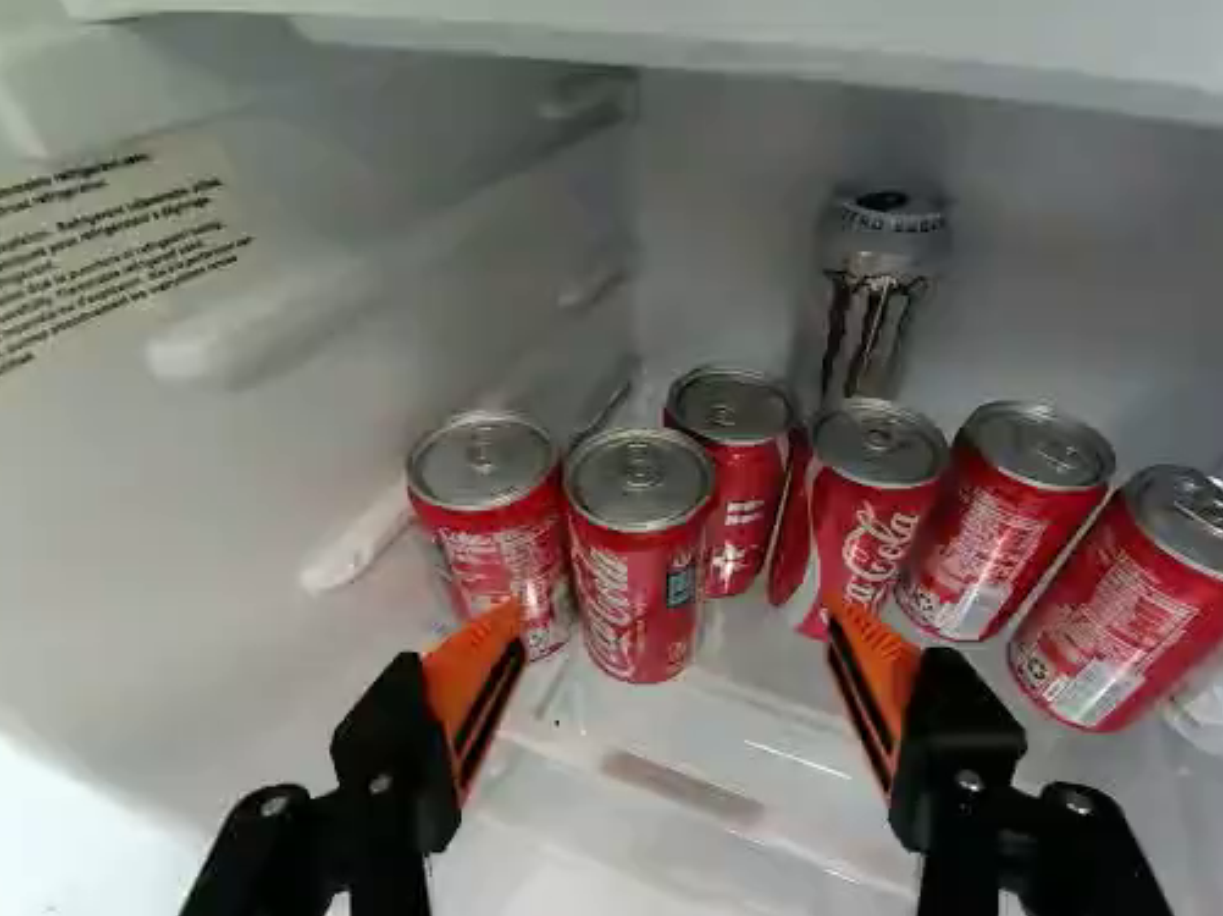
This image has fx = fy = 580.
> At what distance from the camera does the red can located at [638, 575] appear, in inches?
Depth: 7.9 in.
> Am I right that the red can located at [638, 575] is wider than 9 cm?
No.
